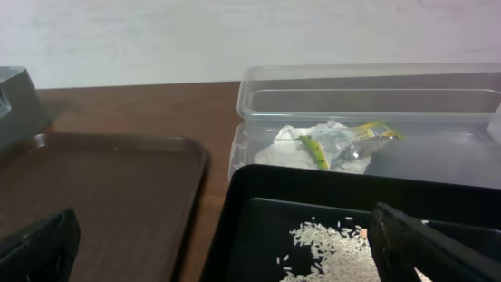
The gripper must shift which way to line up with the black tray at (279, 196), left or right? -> right
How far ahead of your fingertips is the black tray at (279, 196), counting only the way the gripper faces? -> 186 millimeters
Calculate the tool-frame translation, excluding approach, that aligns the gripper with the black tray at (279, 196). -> right: 66 millimeters and down: 132 millimeters
